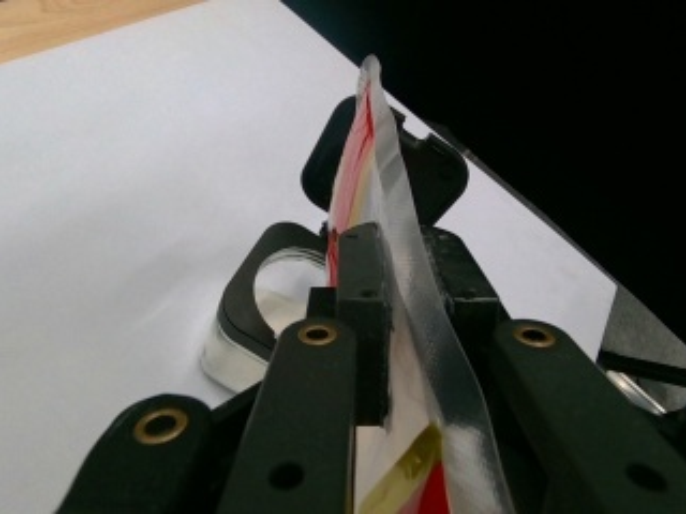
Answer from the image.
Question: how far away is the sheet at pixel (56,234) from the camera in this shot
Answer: 11.3 in

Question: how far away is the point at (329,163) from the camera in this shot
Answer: 9.3 in

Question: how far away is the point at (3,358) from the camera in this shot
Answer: 9.6 in

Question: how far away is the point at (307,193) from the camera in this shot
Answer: 10.0 in

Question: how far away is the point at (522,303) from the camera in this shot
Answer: 16.3 in

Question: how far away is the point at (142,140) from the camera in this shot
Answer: 13.6 in

